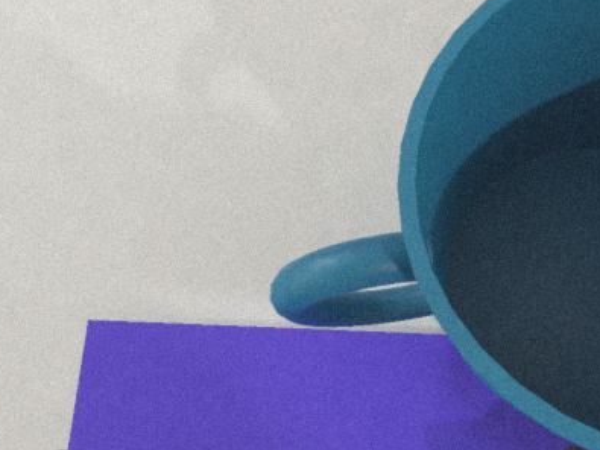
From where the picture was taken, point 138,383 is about 21.4 cm away.
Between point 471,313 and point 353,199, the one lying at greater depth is point 353,199.
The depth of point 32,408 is 22.6 cm.
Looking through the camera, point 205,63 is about 24.4 cm away.
